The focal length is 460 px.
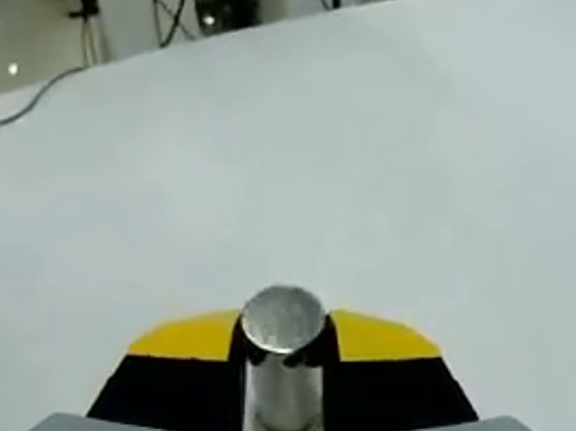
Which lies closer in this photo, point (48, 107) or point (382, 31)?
point (48, 107)

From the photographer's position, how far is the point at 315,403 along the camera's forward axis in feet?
0.443

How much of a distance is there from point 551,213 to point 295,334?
0.166m

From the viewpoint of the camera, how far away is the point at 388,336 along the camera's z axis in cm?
10.2

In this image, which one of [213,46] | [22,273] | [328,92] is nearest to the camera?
[22,273]

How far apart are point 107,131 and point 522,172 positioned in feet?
0.872

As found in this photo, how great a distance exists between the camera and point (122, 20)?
1637mm

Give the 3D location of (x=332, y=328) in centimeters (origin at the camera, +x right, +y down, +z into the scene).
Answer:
(1.1, 2.9, 11.3)

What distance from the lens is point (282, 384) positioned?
0.119 meters

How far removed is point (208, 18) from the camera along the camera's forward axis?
1.883 metres

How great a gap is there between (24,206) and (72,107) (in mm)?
121

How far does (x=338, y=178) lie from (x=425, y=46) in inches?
7.66

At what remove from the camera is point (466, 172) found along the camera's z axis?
0.238 m

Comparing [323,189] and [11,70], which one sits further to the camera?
[11,70]

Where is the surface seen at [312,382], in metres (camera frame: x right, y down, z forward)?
(0.007, 0.047, 0.122)

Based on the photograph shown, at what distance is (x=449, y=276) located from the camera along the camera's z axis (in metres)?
0.190

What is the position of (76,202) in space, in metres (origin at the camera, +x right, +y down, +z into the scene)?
(-0.118, -0.003, 0.240)

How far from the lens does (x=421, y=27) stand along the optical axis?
400mm

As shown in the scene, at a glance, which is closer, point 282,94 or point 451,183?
point 451,183

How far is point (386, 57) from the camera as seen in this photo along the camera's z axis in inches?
13.89

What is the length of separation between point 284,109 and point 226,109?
0.041m

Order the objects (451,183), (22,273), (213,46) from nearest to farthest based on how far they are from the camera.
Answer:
(22,273) → (451,183) → (213,46)

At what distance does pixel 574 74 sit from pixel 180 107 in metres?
0.316
